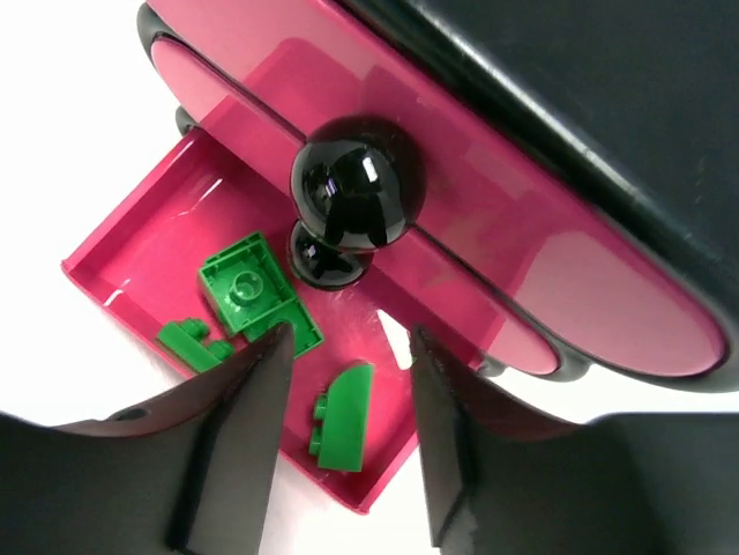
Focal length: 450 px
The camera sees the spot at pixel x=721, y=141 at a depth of 8.5cm.
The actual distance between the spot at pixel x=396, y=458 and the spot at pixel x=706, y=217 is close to 16.0cm.
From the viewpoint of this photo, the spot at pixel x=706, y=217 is 8.0cm away.
